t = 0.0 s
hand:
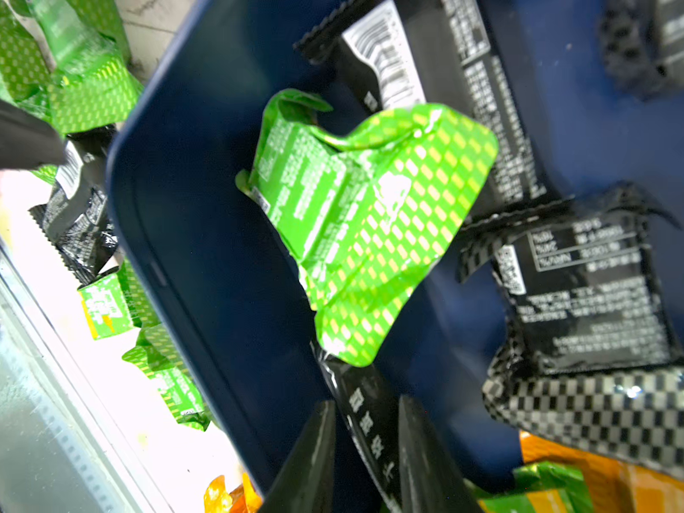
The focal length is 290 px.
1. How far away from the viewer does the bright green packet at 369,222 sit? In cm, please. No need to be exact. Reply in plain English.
Roughly 8 centimetres from the viewpoint.
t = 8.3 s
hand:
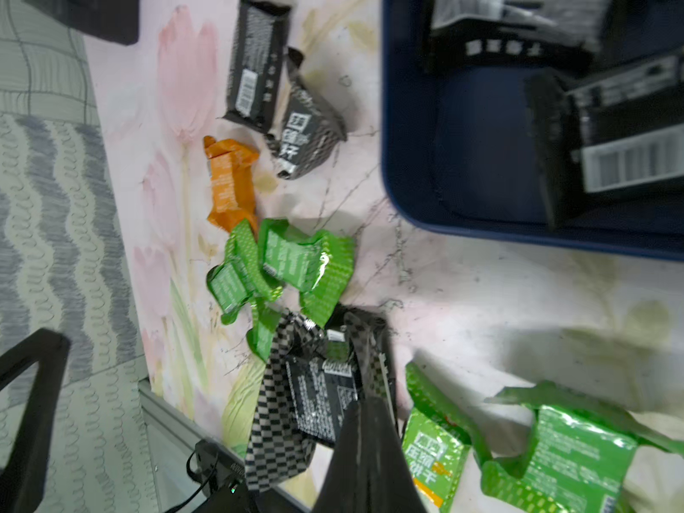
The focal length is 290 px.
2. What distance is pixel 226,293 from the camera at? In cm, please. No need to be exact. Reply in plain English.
Around 26 centimetres.
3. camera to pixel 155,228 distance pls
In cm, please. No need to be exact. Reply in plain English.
Roughly 37 centimetres from the viewpoint.
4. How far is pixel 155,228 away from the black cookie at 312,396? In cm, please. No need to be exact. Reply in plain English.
Straight line: 35 centimetres.
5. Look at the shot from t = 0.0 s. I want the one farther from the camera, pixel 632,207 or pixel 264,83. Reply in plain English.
Pixel 264,83 is more distant.
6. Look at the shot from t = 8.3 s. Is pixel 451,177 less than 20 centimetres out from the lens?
yes
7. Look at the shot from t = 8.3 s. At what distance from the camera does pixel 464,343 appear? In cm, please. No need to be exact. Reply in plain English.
That's 15 centimetres.
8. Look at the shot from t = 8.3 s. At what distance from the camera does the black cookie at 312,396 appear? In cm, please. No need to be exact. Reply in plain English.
11 centimetres, roughly.
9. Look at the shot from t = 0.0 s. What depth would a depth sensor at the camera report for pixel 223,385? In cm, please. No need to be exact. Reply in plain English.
Depth: 9 centimetres.
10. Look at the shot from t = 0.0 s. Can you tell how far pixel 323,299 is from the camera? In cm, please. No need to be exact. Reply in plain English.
Somewhere near 8 centimetres.
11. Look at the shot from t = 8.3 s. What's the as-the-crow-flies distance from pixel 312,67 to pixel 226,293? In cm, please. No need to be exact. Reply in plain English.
I get 18 centimetres.
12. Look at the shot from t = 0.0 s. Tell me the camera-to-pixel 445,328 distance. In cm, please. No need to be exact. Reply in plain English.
Close to 11 centimetres.
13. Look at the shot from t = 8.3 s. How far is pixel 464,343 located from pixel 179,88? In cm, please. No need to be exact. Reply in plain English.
About 32 centimetres, straight-line.
